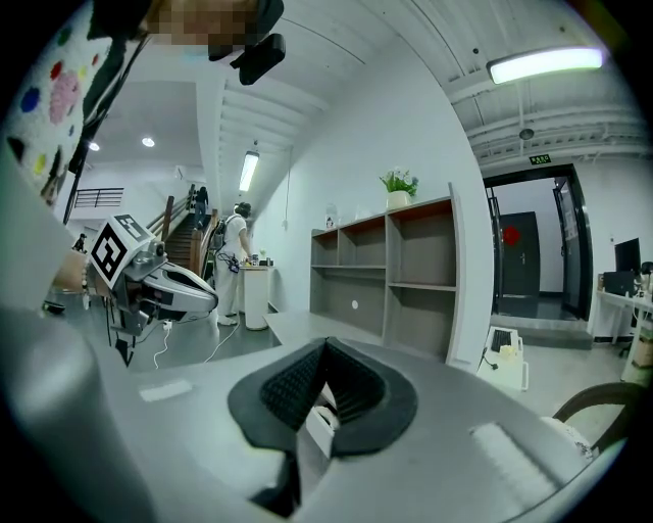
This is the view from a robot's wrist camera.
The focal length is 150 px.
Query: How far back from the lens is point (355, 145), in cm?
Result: 91.8 centimeters.
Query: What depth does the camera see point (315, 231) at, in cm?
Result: 108.1 centimeters.
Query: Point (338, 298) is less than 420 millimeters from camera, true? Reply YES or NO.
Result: NO.
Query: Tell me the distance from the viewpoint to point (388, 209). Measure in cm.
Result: 58.0 centimeters.
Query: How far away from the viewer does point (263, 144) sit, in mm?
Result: 1961 millimeters.
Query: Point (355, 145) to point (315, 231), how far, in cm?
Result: 67.3 centimeters.
